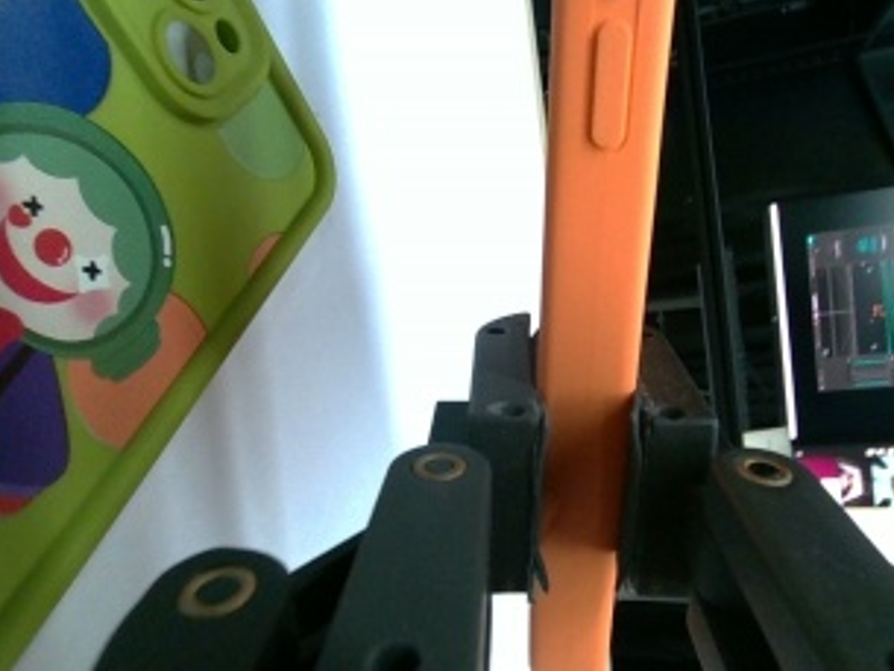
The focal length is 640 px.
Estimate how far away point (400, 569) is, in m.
0.054
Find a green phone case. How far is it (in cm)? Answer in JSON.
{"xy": [39, 306], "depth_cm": 9.8}
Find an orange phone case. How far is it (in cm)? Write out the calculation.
Location: (596, 262)
Endpoints: (544, 316), (644, 321)
Span in pixels = √((644 − 544)² + (321 − 316)²) = 100 px
True span ≈ 1.2 cm
Depth = focal length × true span / span in pixels = 640 × 1.2 / 100 = 7.7 cm
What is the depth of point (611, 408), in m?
0.082
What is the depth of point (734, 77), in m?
1.420
